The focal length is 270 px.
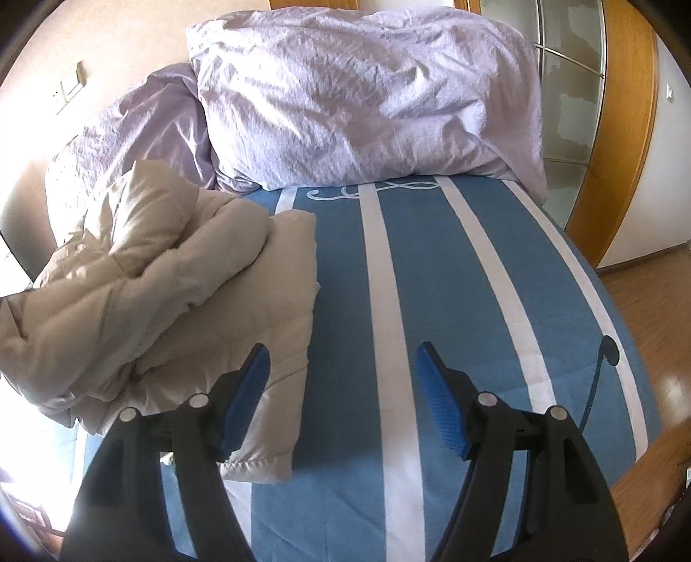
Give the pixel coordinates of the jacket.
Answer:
[164, 302]

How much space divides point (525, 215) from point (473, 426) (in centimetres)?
36.0

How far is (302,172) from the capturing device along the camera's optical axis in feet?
1.253

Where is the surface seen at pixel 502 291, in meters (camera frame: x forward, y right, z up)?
(0.237, 0.159, -0.009)

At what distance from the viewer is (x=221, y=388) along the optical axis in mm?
78

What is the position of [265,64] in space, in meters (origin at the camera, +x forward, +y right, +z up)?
(0.279, -0.116, 0.317)

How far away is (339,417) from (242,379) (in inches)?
4.95

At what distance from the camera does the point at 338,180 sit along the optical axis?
39.2cm

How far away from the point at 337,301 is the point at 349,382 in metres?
0.084

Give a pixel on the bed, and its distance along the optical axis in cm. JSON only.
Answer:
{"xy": [454, 302], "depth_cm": 23.9}

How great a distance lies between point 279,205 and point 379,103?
22.2 centimetres

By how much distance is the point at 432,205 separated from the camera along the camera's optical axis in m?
0.347

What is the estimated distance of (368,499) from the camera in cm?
14.0

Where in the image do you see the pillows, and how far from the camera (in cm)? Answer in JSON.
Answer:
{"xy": [367, 100], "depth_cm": 32.3}

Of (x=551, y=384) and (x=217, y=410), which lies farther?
(x=551, y=384)

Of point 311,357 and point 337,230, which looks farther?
point 337,230

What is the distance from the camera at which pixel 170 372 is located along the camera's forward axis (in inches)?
6.08

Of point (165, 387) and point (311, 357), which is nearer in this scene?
point (165, 387)

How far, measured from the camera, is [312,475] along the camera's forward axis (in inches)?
6.14

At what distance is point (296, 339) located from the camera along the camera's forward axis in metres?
0.180
